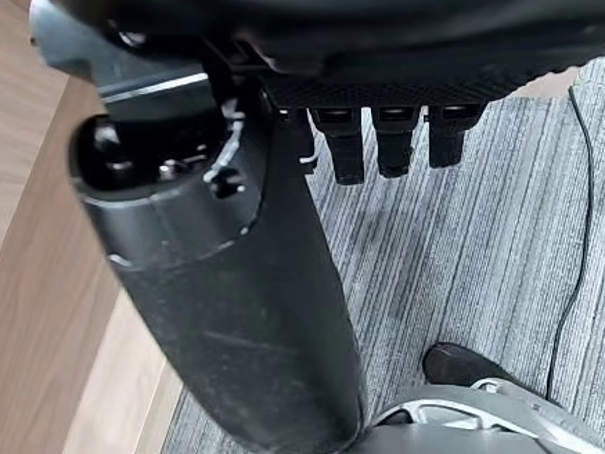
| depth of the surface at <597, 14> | 46mm |
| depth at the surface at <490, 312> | 536mm |
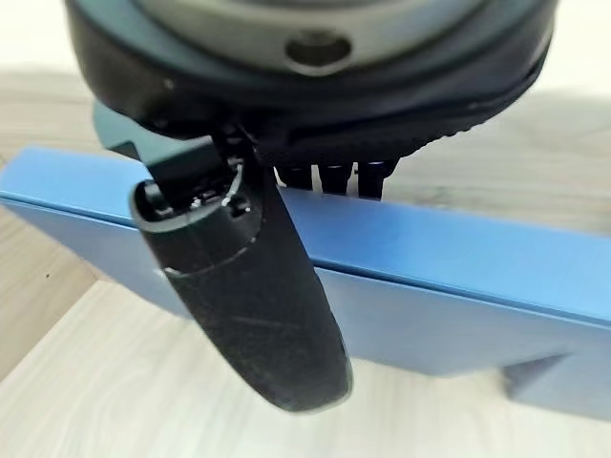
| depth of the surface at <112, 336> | 341mm |
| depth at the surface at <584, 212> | 170mm |
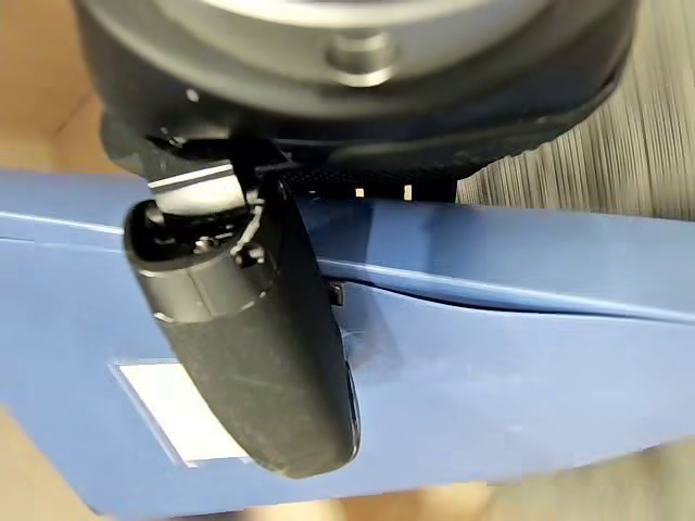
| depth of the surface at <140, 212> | 62mm |
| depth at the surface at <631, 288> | 95mm |
